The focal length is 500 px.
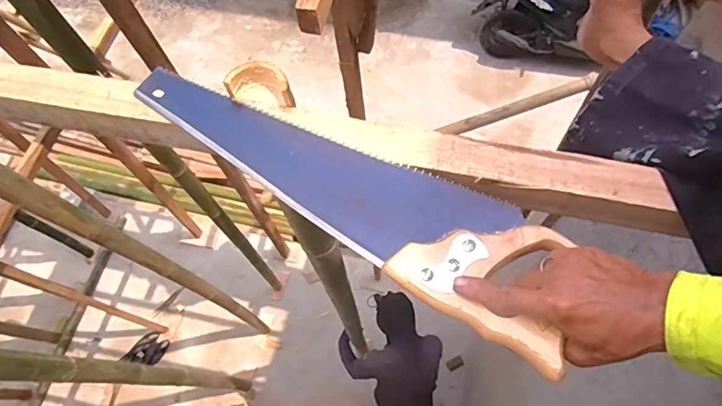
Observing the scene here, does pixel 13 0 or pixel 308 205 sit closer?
pixel 308 205

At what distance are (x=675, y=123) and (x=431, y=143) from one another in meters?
0.268

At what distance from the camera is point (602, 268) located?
39.7 centimetres

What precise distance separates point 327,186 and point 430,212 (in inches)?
4.29

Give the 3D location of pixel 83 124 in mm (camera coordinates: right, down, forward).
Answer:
(-340, -96, 607)

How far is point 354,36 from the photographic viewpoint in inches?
58.48

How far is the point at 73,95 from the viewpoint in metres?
0.578

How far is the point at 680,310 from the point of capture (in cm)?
36.0

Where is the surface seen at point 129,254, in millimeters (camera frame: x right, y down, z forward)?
(-816, 180, 1745)

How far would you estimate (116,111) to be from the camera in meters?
0.572

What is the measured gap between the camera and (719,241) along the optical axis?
0.471 m

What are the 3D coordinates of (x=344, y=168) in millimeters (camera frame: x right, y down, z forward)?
(-17, -36, 517)

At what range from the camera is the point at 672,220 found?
509mm

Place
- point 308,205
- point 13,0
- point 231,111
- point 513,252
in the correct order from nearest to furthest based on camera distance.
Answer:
1. point 513,252
2. point 308,205
3. point 231,111
4. point 13,0

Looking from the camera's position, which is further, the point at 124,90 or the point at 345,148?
the point at 124,90

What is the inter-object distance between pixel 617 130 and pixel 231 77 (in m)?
0.457

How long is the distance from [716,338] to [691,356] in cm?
2.4

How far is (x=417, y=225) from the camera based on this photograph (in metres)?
0.477

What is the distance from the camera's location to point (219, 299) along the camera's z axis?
9.088 feet

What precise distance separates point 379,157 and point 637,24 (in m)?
0.408

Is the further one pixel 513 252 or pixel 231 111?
pixel 231 111

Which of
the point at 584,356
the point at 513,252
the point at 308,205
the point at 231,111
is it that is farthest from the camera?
the point at 231,111

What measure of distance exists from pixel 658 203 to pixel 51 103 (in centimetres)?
67.5
